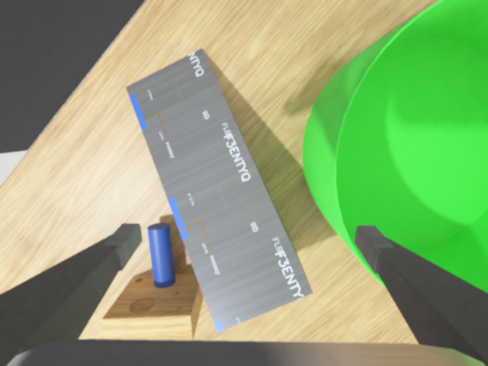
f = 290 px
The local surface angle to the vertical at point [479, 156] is 90 degrees.
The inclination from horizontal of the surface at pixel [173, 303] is 90 degrees.
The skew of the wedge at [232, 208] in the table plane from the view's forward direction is 26 degrees.
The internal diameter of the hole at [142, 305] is 0.8 inches.
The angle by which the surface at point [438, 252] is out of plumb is 2 degrees.
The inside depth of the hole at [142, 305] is 0.3 inches.
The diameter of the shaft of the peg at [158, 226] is 0.8 inches.
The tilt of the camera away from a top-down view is 11 degrees.
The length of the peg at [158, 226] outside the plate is 2.2 inches.
